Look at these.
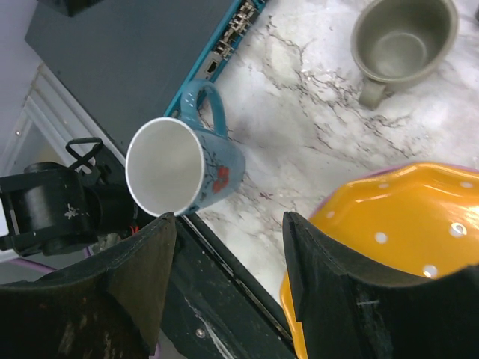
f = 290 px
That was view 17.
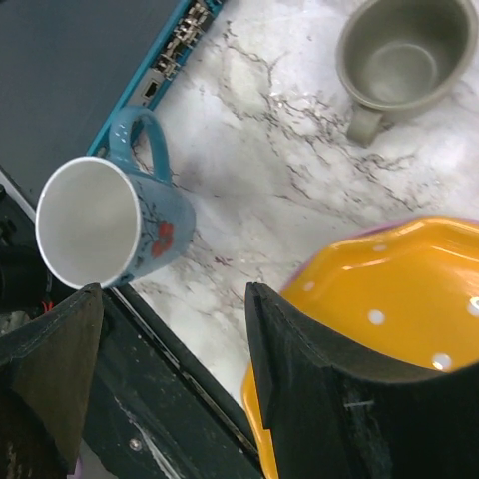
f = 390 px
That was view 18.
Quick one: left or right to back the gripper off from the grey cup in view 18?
Left.

